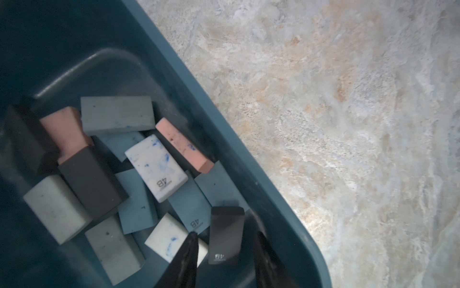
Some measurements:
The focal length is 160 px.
Suppose a tracker confused the two and placed the dark eraser located at 90,177 at the light blue eraser located at 189,202's location. In the image, is its error toward the right or left?
(A) right
(B) left
A
Leave the rightmost of the two items and take the other. Which one gets taken, the dark eraser located at 90,177 or the light blue eraser located at 189,202?
(A) the light blue eraser
(B) the dark eraser
B
